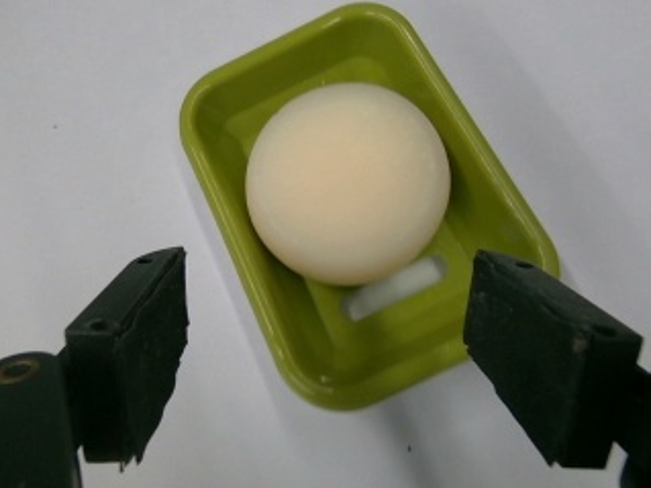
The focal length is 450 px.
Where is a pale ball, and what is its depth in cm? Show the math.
Position in the image: (347, 192)
Edge pixels: (275, 255), (419, 110)
Apparent span = sqrt((419 - 275)^2 + (255 - 110)^2) = 204 px
Real span ≈ 6.5 cm
Distance = focal length * real span / apparent span = 450 * 6.5 / 204 = 14.3 cm
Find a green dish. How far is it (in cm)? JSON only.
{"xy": [219, 129], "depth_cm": 17.7}
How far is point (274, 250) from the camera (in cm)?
14.4
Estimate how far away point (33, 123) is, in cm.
21.6
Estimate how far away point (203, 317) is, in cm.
18.1
